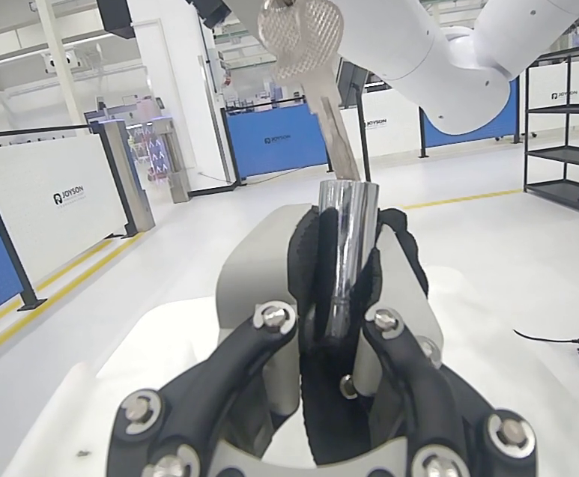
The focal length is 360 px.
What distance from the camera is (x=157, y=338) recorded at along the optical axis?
60.6 cm

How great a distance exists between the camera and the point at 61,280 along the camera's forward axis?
2885 millimetres

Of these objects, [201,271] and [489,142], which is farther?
[489,142]

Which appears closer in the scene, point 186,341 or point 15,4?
point 186,341

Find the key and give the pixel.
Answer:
(331, 131)

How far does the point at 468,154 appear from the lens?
4679mm

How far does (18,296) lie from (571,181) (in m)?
4.311

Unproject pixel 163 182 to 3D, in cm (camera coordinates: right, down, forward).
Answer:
(-180.1, -80.4, 522.5)

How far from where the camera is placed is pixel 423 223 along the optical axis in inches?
107.12

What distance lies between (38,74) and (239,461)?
22.468ft

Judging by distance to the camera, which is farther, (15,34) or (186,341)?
(15,34)

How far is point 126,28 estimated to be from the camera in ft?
15.274

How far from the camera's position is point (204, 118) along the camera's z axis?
4.996m

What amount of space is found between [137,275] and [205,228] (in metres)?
1.031

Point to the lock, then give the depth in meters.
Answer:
[346, 215], 0.116 meters

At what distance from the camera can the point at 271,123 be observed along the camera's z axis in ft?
17.191

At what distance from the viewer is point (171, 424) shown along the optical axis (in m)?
0.072

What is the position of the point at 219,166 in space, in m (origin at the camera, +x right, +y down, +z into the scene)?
(-1.006, -1.039, 5.249)

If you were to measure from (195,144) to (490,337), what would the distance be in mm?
5167
